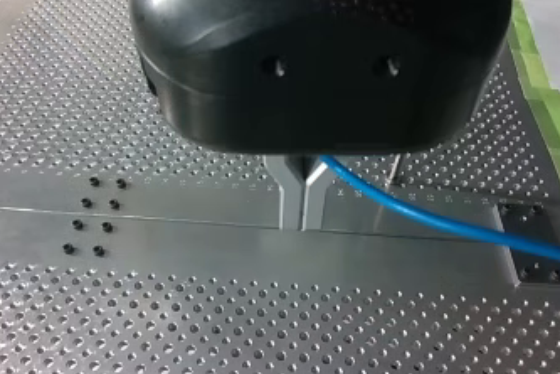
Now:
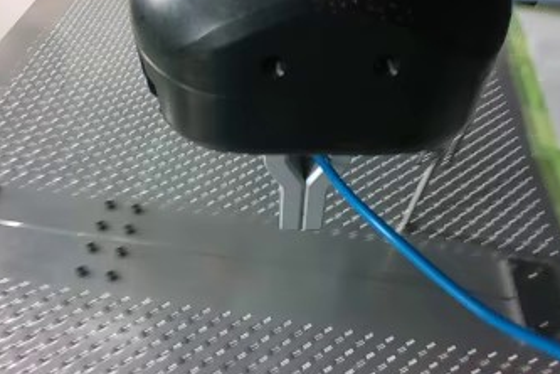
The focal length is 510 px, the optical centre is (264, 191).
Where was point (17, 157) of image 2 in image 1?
[0, 142]
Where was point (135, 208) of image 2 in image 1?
[119, 183]
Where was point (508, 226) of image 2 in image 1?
[499, 171]
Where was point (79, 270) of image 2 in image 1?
[66, 248]
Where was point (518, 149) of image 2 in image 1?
[507, 94]
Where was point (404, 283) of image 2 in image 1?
[394, 236]
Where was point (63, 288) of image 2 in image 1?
[50, 267]
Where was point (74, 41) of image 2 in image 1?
[53, 22]
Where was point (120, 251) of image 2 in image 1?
[106, 227]
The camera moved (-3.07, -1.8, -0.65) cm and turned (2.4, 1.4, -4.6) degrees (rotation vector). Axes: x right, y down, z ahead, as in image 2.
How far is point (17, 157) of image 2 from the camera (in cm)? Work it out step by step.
In image 1: (0, 142)
Lens distortion: small
Corrected for the turn = (0, 142) rotated by (-2.4, -1.4, 4.6) degrees = (-11, 141)
Shift in x = -11 - 17 = -28 px
Pixels from centre = -11 - 264 = -275 px
Depth = (focal length · move right - pixels from centre · move ahead) / shift = (510 · (-3.07) - (-275) · (-0.65)) / (-28) = (-1565.7 - 178.75) / (-28) = -1744.45 / (-28) = 62.3 cm
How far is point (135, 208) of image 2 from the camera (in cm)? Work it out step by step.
In image 1: (119, 183)
Lens distortion: small
Corrected for the turn = (119, 183) rotated by (-2.4, -1.4, 4.6) degrees = (106, 192)
Shift in x = 106 - 135 = -29 px
Pixels from centre = 106 - 264 = -158 px
Depth = (focal length · move right - pixels from centre · move ahead) / shift = (510 · (-3.07) - (-158) · (-0.65)) / (-29) = (-1565.7 - 102.7) / (-29) = -1668.4 / (-29) = 57.5 cm
